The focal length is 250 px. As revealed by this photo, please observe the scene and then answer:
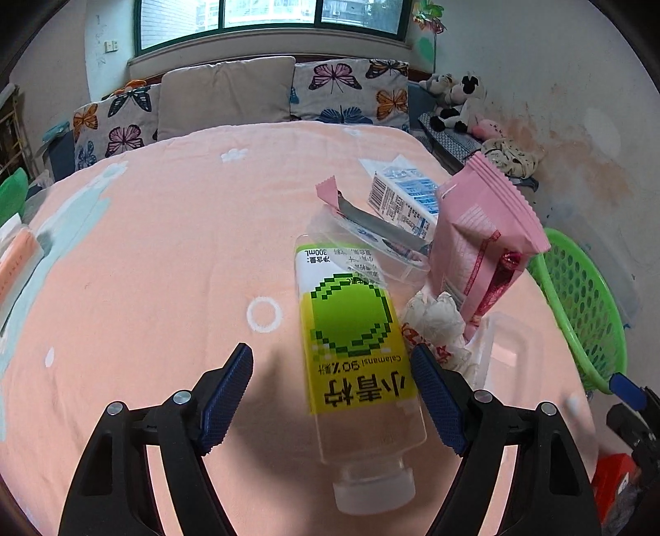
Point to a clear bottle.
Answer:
(355, 338)

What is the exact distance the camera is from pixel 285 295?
183 millimetres

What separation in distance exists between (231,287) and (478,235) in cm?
16.6

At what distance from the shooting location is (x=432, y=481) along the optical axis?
109mm

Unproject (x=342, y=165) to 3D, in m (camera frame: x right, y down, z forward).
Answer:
(0.018, -0.154, 0.315)

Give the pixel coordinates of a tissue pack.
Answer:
(21, 264)

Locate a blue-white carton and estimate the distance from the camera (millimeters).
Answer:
(404, 198), 209 millimeters

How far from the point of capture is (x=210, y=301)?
17.3cm

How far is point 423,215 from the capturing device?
7.76 inches

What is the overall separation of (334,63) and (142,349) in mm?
1149

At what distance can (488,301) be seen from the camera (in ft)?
0.373

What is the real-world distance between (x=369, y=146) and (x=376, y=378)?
1.215ft

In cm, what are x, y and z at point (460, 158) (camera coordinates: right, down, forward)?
(58.1, -53.5, 91.6)

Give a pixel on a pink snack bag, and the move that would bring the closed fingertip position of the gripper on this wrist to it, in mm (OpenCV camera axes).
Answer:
(479,248), offset (69, -50, -29)

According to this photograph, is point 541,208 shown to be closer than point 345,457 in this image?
No

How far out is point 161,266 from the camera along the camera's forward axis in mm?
188

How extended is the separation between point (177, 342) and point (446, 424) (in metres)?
0.166

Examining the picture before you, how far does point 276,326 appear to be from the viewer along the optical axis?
167 mm

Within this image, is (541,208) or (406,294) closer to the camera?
(406,294)

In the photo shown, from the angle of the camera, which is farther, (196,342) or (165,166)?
(165,166)

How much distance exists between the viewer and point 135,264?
0.614 feet
